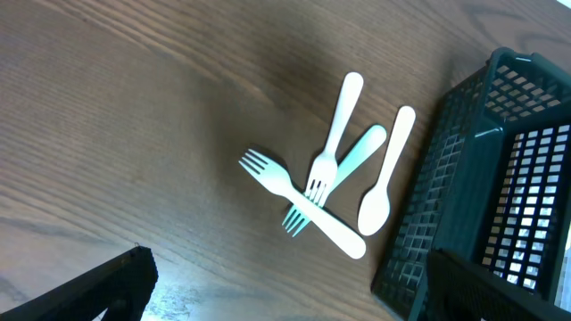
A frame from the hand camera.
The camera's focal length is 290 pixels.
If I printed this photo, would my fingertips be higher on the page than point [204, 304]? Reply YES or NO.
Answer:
YES.
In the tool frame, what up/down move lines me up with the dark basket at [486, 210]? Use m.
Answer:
Down 0.130 m.
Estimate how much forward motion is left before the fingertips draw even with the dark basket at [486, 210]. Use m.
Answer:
Roughly 0.209 m.
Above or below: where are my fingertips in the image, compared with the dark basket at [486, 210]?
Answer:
Below.
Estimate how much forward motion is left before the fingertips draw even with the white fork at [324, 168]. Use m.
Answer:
Roughly 0.193 m.
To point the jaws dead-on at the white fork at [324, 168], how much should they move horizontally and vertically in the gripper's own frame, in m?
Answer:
Right 0.038 m / down 0.065 m.
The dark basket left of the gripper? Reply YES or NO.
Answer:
NO.
